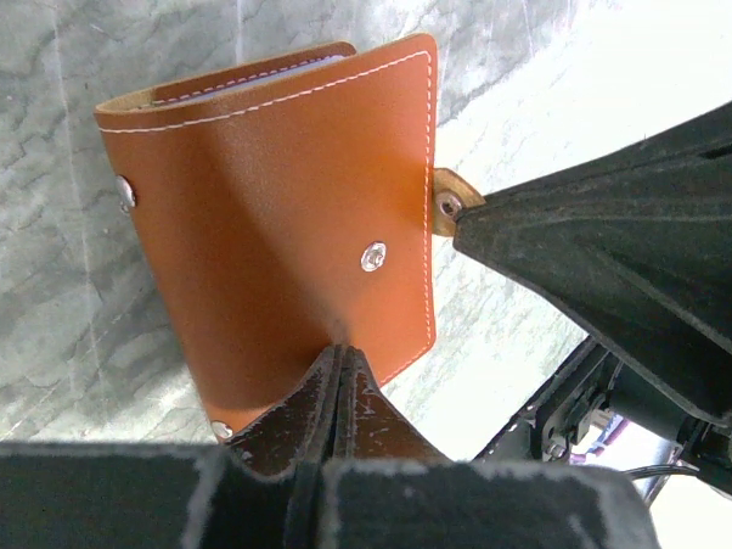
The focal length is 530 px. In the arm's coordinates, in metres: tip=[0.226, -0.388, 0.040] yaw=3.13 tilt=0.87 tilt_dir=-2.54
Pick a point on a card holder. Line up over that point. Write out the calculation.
Card holder: at (270, 152)
Where the gripper would land: (288, 324)
Gap right in the picture ≈ -0.023 m
Gap up in the picture ≈ 0.060 m
Picture right, in the arm's axes = (cos(yaw), sin(yaw)) = (cos(3.13), sin(3.13)) = (-1.000, 0.012)
Picture up, in the arm's axes = (-sin(yaw), cos(yaw)) = (-0.012, -1.000)
Move = gap right × picture right + gap up × picture up = -0.023 × (-1.000, 0.012) + 0.060 × (-0.012, -1.000) = (0.022, -0.060) m
Target = tip + move = (0.226, -0.388) + (0.022, -0.060) = (0.248, -0.448) m
Distance to move = √(0.022² + (-0.060)²) = 0.064 m
Already lined up (within 0.02 m)? 0.064 ≥ 0.02, so no
